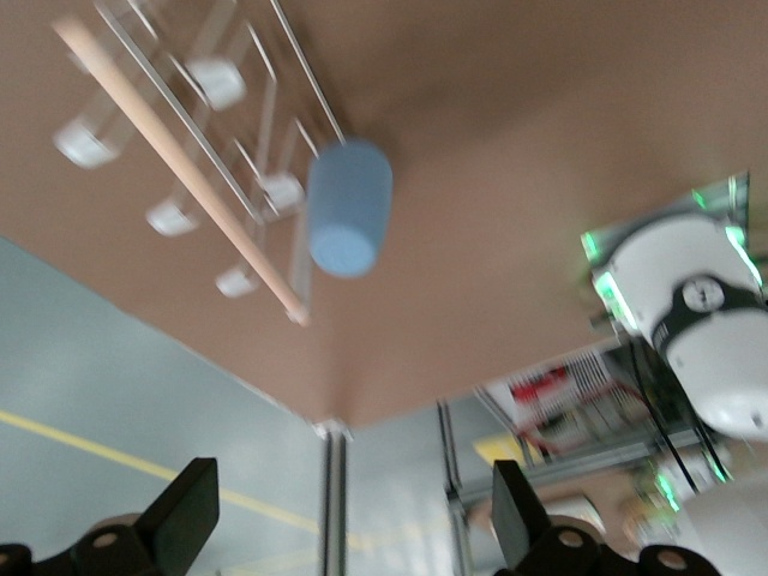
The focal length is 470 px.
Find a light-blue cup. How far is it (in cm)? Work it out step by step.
Location: (349, 208)
Endpoints: (306, 204), (389, 212)
Apparent span = sqrt((389 - 306)**2 + (212 - 204)**2) = 83 px
Physical span ~ 7.0 cm
Depth = focal length * physical span / apparent span = 470 * 7.0 / 83 = 39.6 cm
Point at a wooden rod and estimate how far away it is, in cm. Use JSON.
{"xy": [181, 172], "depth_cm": 20.3}
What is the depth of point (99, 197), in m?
0.489
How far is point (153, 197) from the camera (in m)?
0.493
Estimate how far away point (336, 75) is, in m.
0.410
